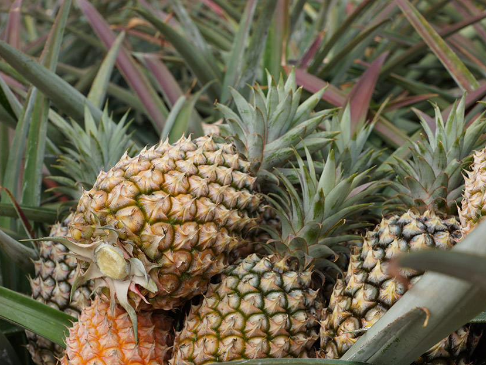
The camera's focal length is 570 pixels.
- Range to the reddish purple leaf at pixel (364, 93)? Report lengths in millimetres. Digits only.
= 633
- Range to the pineapple at pixel (403, 237)? Report lengths in millimetres. Digits only.
= 451
- Range to the pineapple crown at pixel (318, 209)? Report lengths in millimetres. Digits only.
= 469
